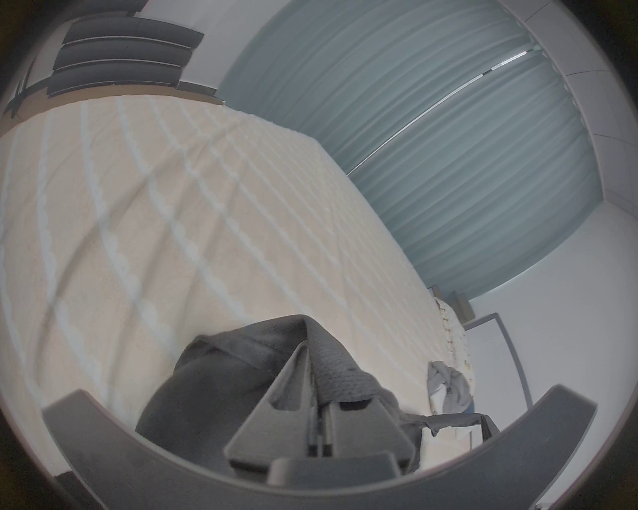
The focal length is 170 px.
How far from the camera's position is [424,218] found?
1222 mm

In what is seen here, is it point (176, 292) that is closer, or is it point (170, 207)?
point (176, 292)

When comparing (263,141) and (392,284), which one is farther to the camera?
(392,284)

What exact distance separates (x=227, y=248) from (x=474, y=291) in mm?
2046

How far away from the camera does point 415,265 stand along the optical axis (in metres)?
1.426

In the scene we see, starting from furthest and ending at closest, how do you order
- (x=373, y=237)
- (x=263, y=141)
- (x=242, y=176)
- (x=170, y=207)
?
(x=373, y=237)
(x=263, y=141)
(x=242, y=176)
(x=170, y=207)

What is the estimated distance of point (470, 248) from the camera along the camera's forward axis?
1179 millimetres

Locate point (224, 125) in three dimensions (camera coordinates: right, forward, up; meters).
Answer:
(-0.235, 0.335, 0.323)

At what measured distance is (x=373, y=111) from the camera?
98.3 centimetres

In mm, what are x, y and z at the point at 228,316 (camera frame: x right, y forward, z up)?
(-94, 163, -65)

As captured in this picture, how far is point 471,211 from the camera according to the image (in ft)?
3.441

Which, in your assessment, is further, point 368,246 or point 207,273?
point 368,246

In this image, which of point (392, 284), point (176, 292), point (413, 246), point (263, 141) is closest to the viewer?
point (176, 292)

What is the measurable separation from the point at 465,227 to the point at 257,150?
5.051ft

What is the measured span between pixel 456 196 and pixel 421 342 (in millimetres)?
1142

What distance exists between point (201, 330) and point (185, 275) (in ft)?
0.191

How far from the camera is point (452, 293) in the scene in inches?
57.32

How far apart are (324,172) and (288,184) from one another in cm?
35.7

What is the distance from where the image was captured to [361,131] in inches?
42.62

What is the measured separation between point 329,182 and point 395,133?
2.778ft

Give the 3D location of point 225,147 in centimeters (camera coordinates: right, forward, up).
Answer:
(-19.4, 30.1, 22.6)

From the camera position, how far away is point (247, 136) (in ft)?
1.273

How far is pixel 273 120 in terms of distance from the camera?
1.229 m
